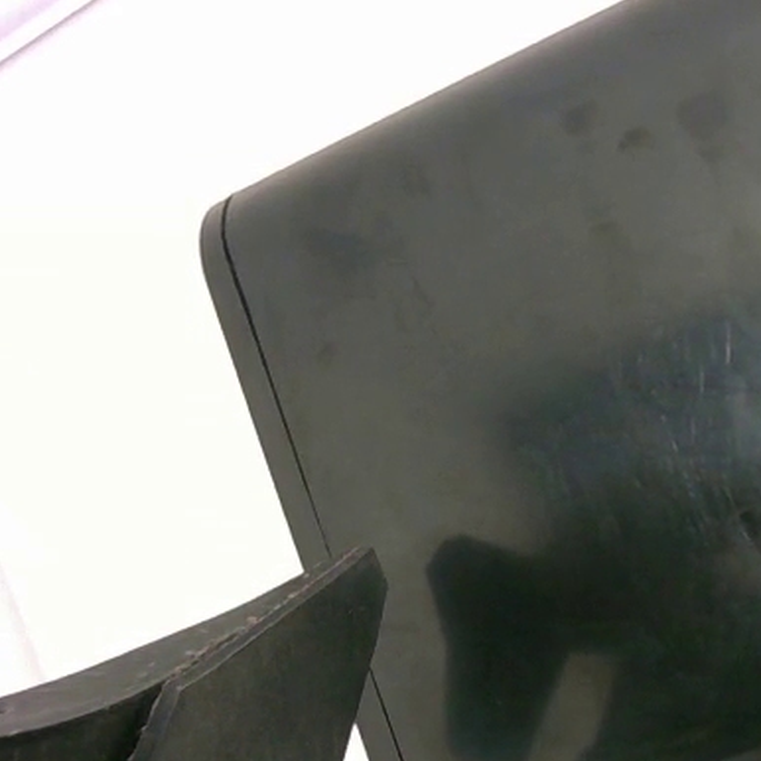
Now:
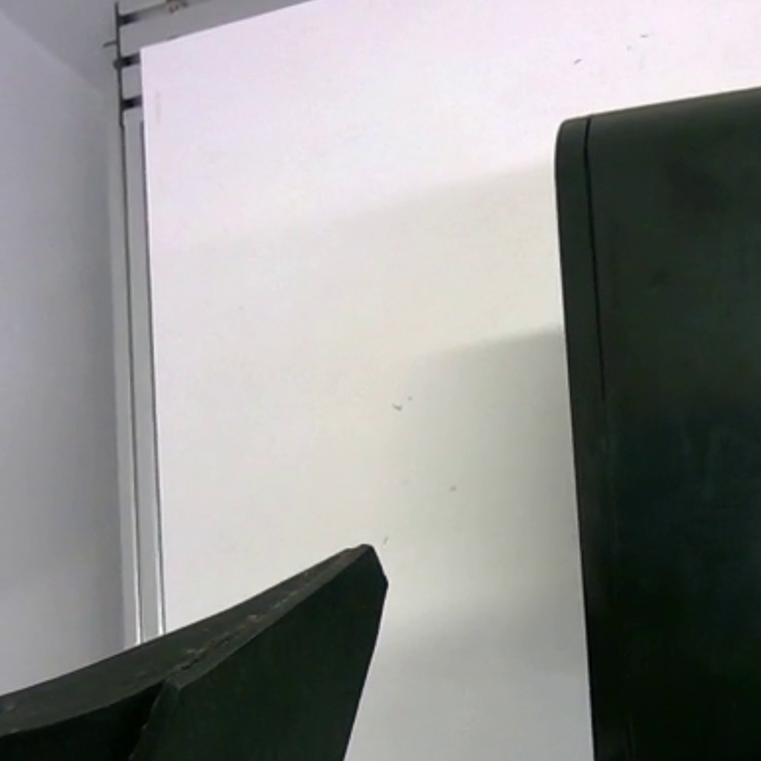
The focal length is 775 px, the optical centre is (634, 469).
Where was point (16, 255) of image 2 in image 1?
out of view
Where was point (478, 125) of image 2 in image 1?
[242, 178]
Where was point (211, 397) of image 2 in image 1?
[74, 526]
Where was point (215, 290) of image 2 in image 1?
[43, 420]
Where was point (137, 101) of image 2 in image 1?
out of view
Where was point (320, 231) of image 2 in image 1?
[124, 332]
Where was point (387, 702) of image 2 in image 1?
out of view
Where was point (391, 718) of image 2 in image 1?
out of view
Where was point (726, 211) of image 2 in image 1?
[371, 265]
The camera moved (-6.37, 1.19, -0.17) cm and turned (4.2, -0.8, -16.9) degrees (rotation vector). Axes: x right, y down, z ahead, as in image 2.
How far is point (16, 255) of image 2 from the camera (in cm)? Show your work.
Match in image 1: out of view, so can't triangulate
Estimated depth ≈ 44.9 cm
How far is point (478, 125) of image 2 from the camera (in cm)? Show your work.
Match in image 1: (242, 178)
Lens distortion: small
With the camera's turn undone = (242, 178) rotated by (-4.2, 0.8, 16.9) degrees = (356, 147)
Parallax in x = 356 - 478 = -122 px
Pixels from centre = 356 - 634 = -278 px
Depth = (focal length · move right - pixels from centre · move ahead) / parallax = (775 · (-6.37) - (-278) · (-0.17)) / (-122) = (-4936.75 - 47.26) / (-122) = -4984.01 / (-122) = 40.9 cm
